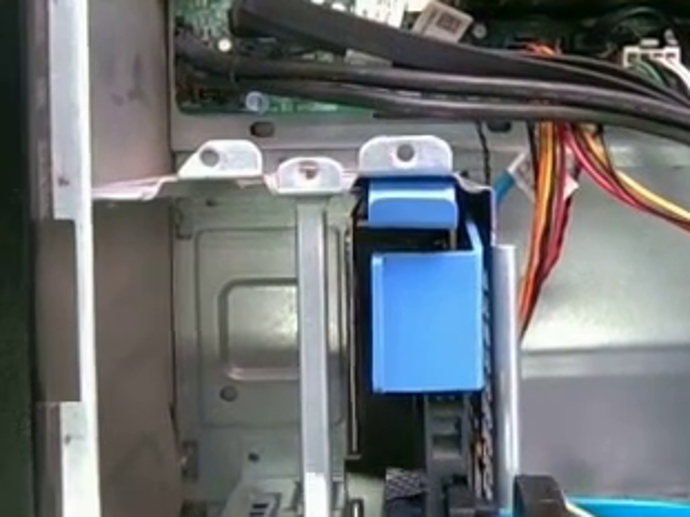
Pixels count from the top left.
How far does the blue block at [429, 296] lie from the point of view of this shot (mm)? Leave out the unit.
164
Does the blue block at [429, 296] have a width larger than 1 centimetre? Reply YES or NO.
YES
